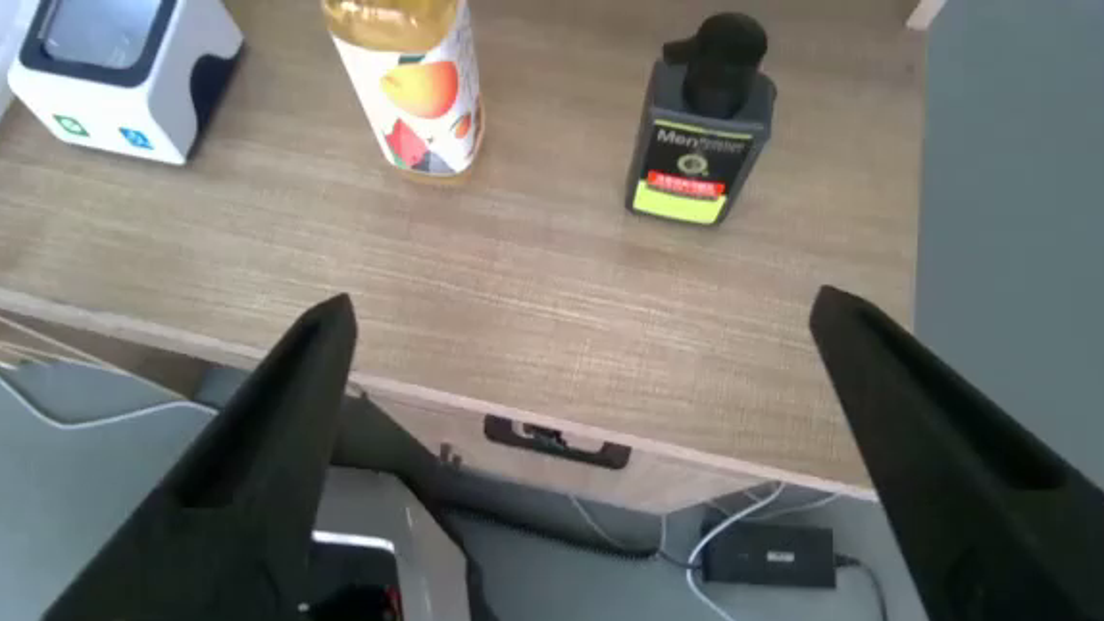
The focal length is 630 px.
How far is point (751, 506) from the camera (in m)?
1.023
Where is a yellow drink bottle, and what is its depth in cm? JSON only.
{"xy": [410, 87], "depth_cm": 31.8}
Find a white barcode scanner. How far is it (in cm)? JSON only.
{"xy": [106, 72], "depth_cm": 36.9}
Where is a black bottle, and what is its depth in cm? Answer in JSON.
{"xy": [699, 125], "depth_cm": 30.8}
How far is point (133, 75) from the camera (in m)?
0.369
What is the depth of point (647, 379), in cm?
37.2
